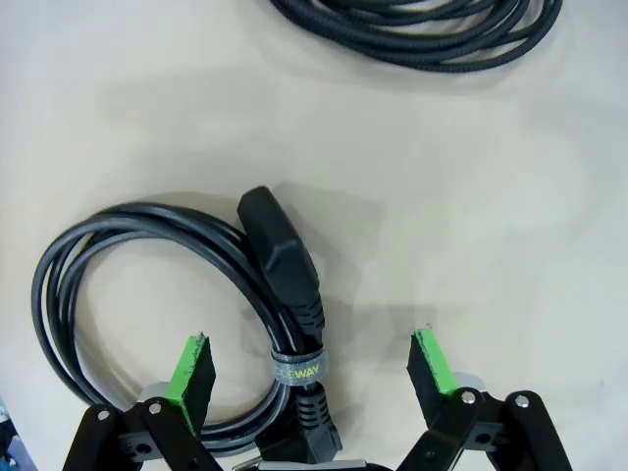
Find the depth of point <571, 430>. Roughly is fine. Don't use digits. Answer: Sixteen centimetres
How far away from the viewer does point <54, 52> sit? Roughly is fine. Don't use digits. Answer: Fourteen centimetres
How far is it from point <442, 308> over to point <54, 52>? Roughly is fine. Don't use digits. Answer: Twenty-four centimetres
